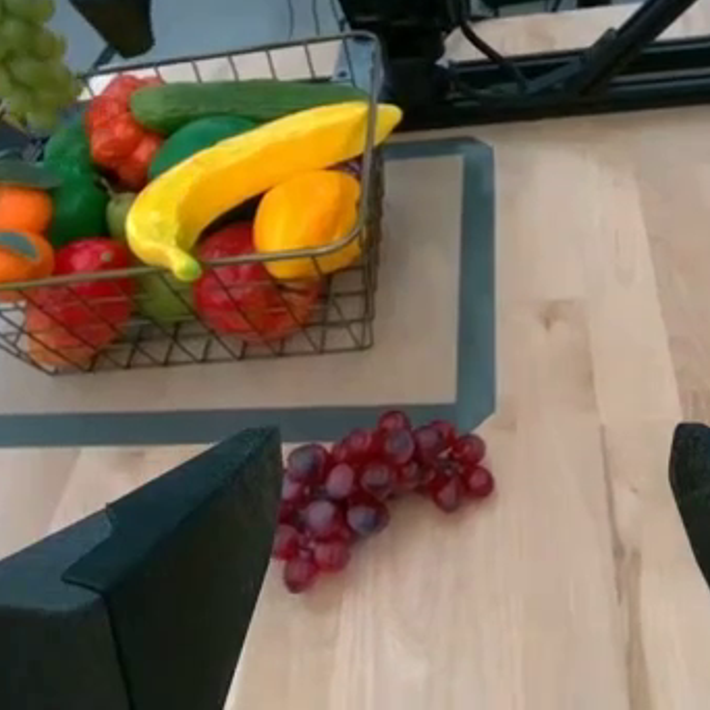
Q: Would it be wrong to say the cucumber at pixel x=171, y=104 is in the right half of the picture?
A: yes
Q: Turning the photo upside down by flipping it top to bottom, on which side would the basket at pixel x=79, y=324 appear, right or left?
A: left
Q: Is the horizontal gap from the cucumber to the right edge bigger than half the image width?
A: yes
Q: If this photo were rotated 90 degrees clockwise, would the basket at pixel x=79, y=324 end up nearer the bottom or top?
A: top
